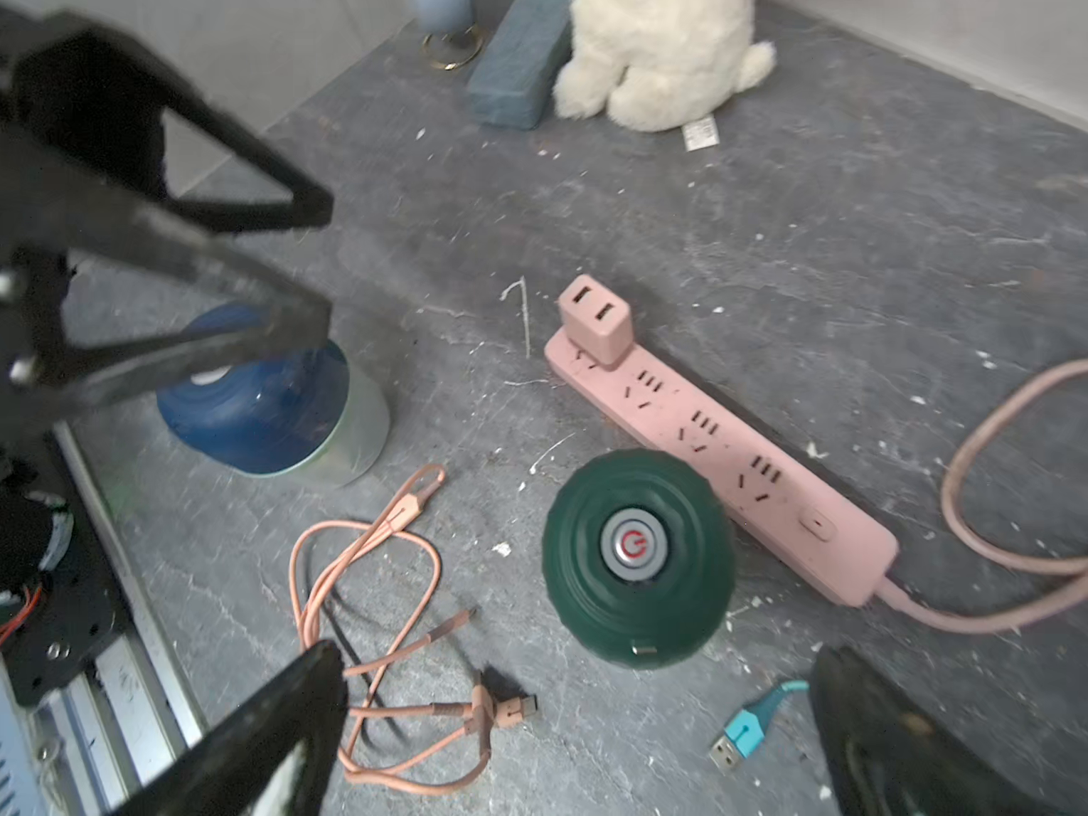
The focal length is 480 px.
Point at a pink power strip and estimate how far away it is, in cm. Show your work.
Pixel: (789, 509)
Endpoints: (561, 312), (881, 579)
Size in the image = √((881 - 561)² + (579 - 312)²) = 417 px
Actual size ≈ 21.9 cm
Depth = focal length × actual size / size in the image = 480 × 21.9 / 417 = 25.2 cm
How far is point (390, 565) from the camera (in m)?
0.307
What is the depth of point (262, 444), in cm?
25.2
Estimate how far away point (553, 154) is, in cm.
42.2
